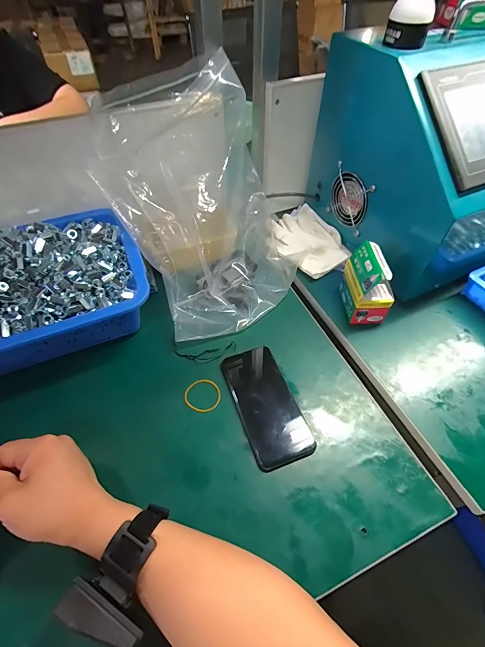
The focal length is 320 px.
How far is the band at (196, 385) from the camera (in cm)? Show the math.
Edge pixels: (183, 396), (221, 396)
Physical size across the view ~ 5.0 cm
Apparent size = 221 - 183 = 38 px
Depth = focal length * physical size / apparent size = 320 * 5.0 / 38 = 42.1 cm
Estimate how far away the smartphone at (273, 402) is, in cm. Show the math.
Edge pixels: (245, 351), (290, 463)
Physical size across the view ~ 15.5 cm
Apparent size = sqrt((290 - 245)**2 + (463 - 351)**2) = 121 px
Depth = focal length * physical size / apparent size = 320 * 15.5 / 121 = 41.0 cm
